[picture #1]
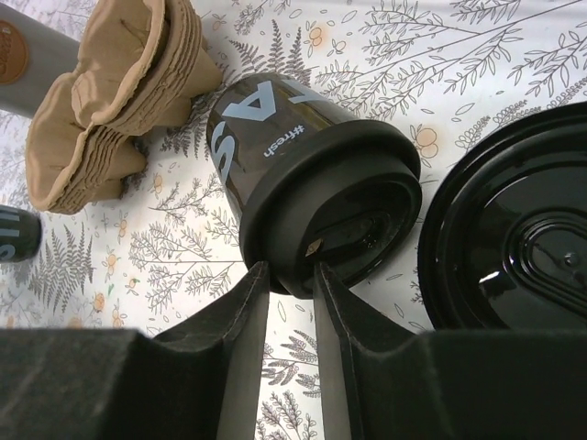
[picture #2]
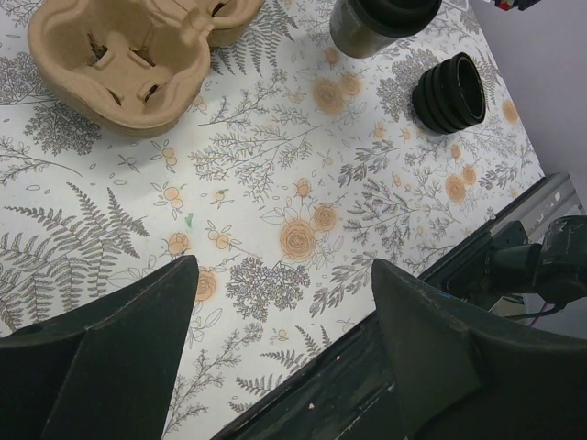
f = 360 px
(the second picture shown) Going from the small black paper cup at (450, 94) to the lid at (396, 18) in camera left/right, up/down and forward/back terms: 4 inches to the left, 1 inch up and 4 inches back.
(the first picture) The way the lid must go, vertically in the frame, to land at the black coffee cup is up.
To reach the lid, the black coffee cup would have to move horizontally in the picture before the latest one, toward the right.
